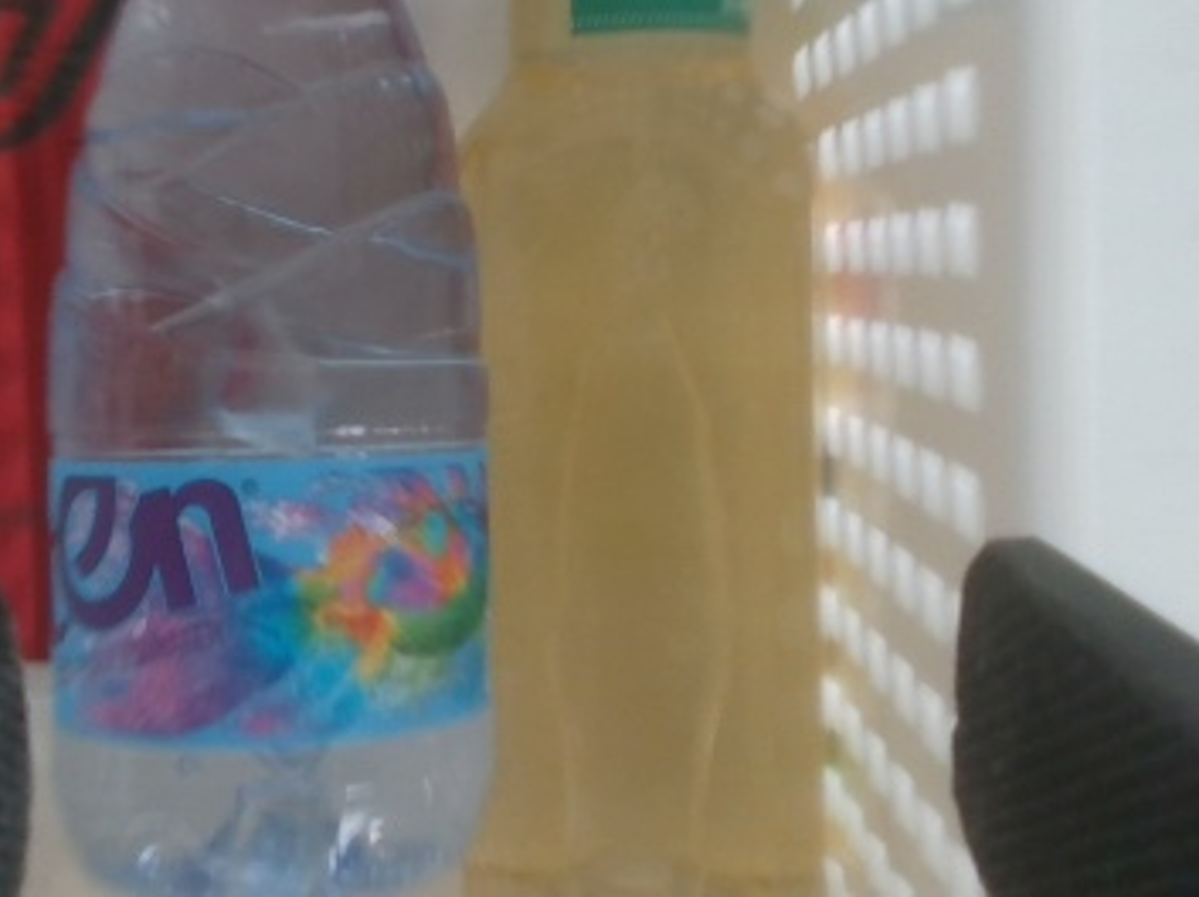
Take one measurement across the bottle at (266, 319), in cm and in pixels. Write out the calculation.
Physical size ≈ 5.9 cm
Endpoints: (56, 322), (477, 317)
Size in the image = √((477 − 56)² + (322 − 317)²) = 421 px
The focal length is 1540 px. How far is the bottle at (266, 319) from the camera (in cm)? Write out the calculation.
Depth = focal length × physical size ÷ size in the image = 1540 × 5.9 ÷ 421 = 21.6 cm
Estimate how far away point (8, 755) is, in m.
0.115
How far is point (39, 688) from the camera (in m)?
0.247
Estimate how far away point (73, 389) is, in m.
0.214
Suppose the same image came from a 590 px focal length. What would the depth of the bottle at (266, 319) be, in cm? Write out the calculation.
Depth = focal length × physical size ÷ size in the image = 590 × 5.9 ÷ 421 = 8.3 cm
